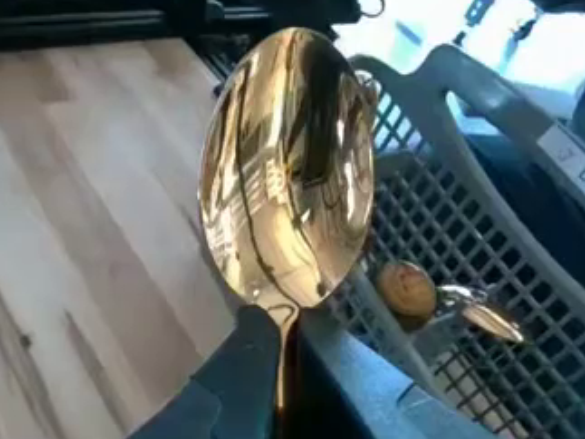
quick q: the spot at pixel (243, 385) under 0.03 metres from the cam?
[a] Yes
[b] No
[b]
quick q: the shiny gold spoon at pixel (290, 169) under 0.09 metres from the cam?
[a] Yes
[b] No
[b]
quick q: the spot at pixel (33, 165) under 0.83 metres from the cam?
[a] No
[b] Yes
[b]
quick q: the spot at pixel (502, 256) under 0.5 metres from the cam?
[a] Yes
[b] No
[a]
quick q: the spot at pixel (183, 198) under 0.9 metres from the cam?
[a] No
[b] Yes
[b]
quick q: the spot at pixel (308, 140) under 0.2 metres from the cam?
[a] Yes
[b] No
[a]
